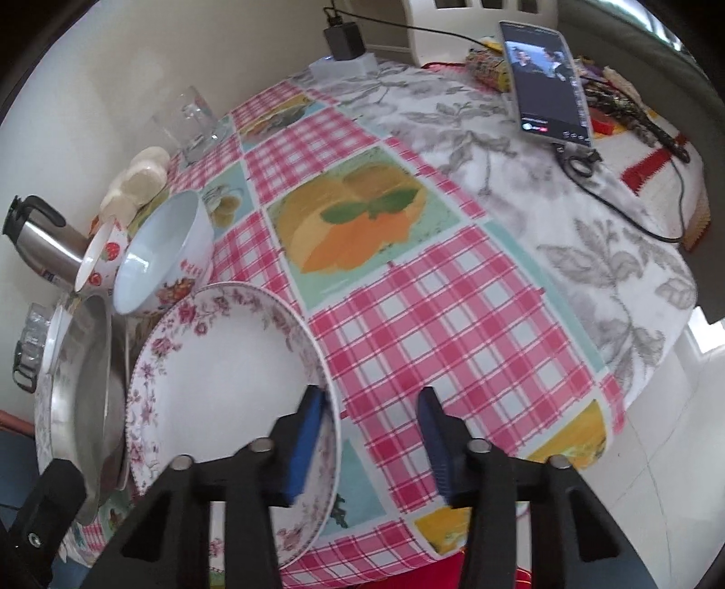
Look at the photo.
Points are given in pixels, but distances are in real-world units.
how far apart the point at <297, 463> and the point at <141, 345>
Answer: 0.243 m
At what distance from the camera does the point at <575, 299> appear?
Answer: 0.129 m
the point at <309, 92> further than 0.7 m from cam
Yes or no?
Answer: no
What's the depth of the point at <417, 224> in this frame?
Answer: 0.172 m
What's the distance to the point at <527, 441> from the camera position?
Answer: 0.112 m
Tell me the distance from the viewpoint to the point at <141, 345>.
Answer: 0.207 m
